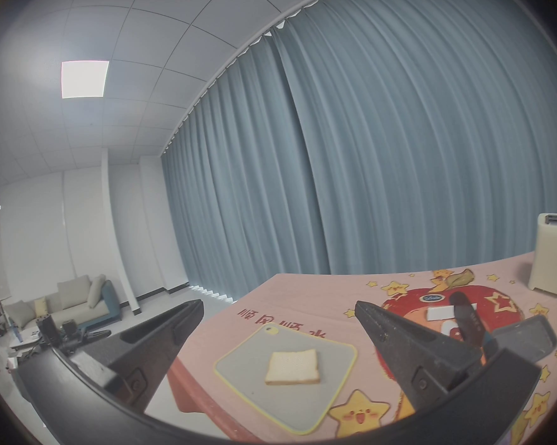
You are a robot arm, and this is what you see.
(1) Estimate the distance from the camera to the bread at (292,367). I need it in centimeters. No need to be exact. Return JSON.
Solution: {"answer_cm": 25}
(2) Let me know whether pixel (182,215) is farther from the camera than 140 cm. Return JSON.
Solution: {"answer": true}
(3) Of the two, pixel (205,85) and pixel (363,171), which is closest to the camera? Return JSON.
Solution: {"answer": "pixel (363,171)"}
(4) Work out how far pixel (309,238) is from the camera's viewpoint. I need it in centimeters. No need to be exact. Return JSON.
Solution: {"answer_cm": 119}
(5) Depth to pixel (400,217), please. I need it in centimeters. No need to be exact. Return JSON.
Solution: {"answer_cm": 82}
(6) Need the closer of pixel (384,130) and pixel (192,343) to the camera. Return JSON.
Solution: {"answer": "pixel (192,343)"}
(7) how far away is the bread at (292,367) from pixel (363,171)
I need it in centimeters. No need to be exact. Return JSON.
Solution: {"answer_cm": 104}
